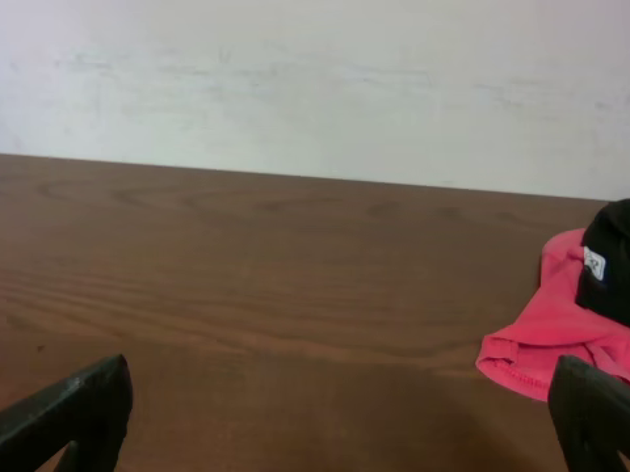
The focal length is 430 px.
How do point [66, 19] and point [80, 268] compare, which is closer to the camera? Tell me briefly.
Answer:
Point [80, 268] is closer.
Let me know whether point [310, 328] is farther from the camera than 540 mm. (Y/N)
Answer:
N
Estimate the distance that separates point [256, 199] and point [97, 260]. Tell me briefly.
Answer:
They're about 201 mm apart.
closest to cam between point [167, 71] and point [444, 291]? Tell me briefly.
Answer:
That's point [444, 291].
